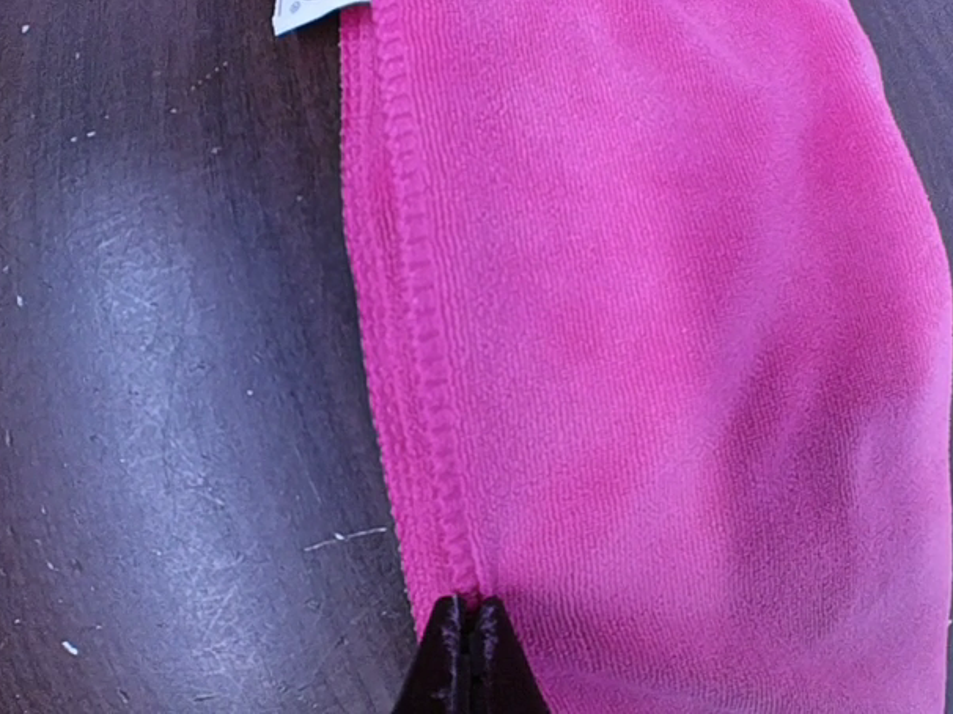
- Is the pink towel at (645,238) to the right or left of the gripper in the image?
- right
- Which vertical direction, in this photo, should the gripper move to close the distance between itself and the pink towel at (645,238)?
- up
